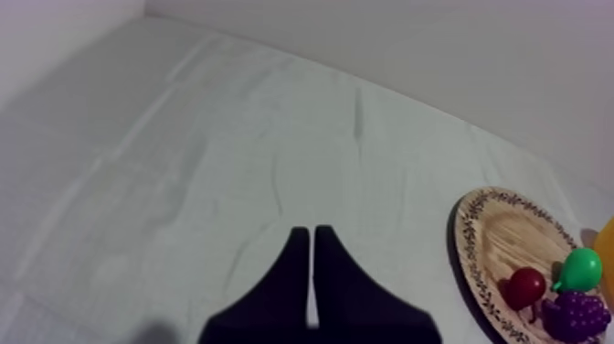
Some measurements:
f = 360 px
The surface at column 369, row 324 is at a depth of 0.07 m.
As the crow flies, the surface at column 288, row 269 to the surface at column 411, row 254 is 0.31 m.
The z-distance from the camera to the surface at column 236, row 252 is 0.32 m.
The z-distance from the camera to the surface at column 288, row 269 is 0.10 m.
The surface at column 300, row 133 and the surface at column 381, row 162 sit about 0.12 m from each other.
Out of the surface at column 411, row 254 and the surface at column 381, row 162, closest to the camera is the surface at column 411, row 254.
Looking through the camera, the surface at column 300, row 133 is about 0.47 m away.
